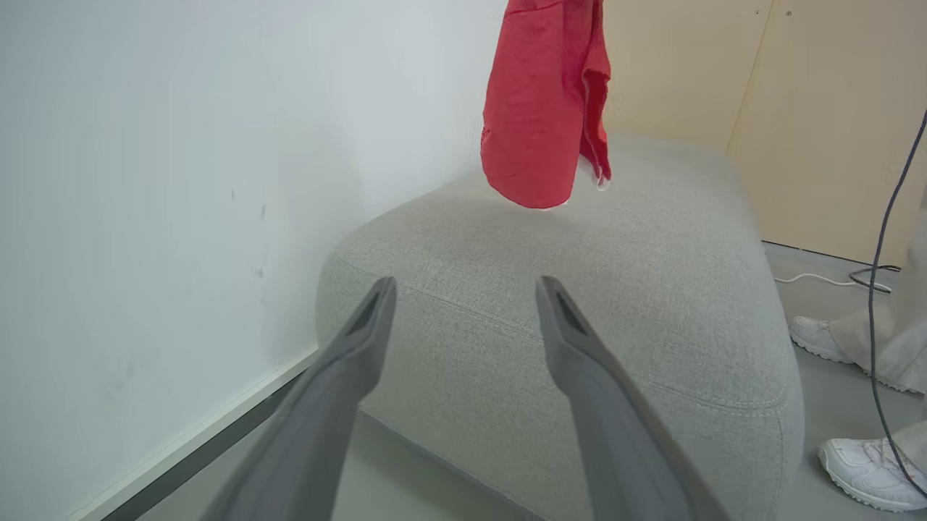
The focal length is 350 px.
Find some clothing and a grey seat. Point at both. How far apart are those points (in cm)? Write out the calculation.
Clothing: at (552, 71), depth ≈ 31.1 cm
Grey seat: at (648, 247), depth ≈ 42.2 cm
Gap in the image plane ≈ 20.7 cm
Depth gap = 42.2 - 31.1 = 11.1 cm
Total distance = √(gap in the image plane² + depth gap²) = √(20.7² + 11.1²) = 23.5 cm
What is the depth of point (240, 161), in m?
0.453
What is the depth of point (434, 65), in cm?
71.8
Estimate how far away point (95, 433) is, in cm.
38.3
